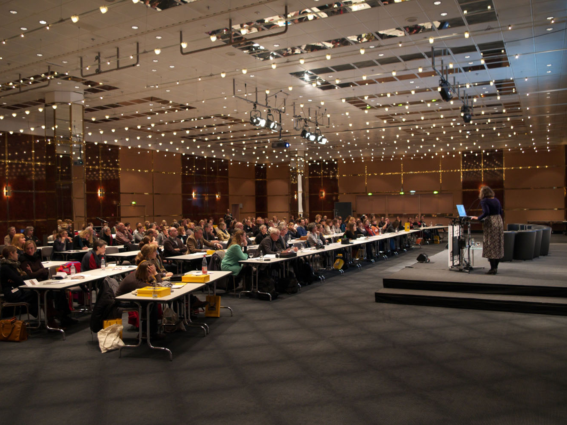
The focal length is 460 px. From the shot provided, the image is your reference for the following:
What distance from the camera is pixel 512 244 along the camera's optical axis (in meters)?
10.7

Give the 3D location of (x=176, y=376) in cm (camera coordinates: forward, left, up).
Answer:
(483, 113, -173)

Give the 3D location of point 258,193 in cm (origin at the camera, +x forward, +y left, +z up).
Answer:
(3112, 172, 127)

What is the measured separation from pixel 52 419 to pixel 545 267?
30.6ft

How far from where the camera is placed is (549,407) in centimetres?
392

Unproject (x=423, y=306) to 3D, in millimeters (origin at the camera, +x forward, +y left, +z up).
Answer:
(7865, -2399, -1618)

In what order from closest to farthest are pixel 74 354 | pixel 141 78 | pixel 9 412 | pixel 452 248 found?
pixel 9 412
pixel 74 354
pixel 452 248
pixel 141 78

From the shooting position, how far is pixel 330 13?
8.53m

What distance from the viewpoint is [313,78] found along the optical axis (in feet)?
41.3

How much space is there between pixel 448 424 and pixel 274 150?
24.5 metres

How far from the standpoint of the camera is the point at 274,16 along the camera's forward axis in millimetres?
8647

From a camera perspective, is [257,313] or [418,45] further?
[418,45]

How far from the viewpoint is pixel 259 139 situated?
23.1m

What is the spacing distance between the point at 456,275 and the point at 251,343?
4.60 meters

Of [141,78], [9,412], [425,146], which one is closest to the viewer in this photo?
[9,412]

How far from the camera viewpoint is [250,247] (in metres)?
12.1

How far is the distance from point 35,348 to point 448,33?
9356 millimetres

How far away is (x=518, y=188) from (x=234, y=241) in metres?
21.3

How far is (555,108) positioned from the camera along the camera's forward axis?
16.6 m

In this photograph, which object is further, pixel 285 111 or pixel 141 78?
pixel 285 111

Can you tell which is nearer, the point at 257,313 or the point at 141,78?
the point at 257,313

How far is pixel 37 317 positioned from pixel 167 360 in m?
2.76

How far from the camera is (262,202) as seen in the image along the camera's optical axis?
31.3m
